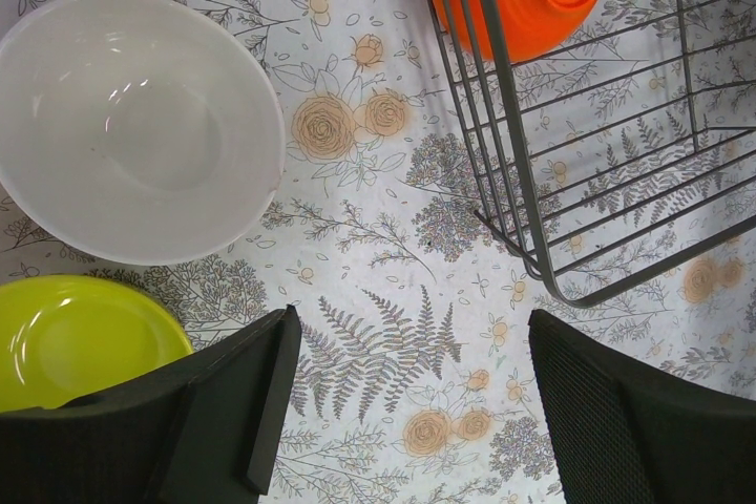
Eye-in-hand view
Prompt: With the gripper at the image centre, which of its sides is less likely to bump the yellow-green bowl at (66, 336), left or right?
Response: Right

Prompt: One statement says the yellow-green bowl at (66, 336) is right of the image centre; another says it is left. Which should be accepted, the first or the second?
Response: The second

